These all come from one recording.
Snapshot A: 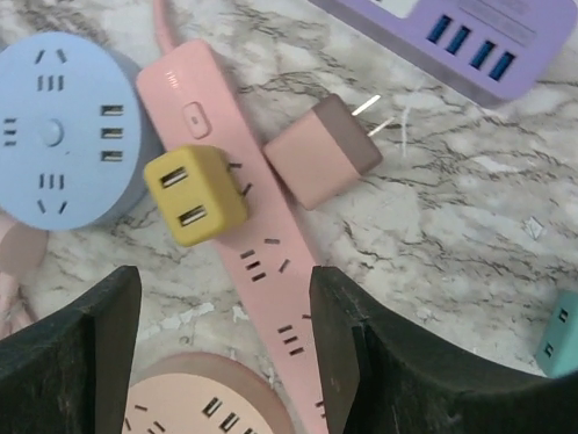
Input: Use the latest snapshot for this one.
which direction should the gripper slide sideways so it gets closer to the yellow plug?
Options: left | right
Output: left
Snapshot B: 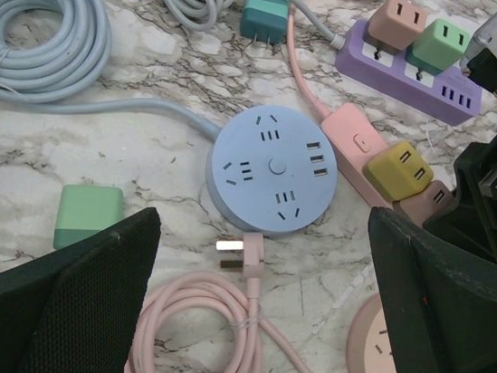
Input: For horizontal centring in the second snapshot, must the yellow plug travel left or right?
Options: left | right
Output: left
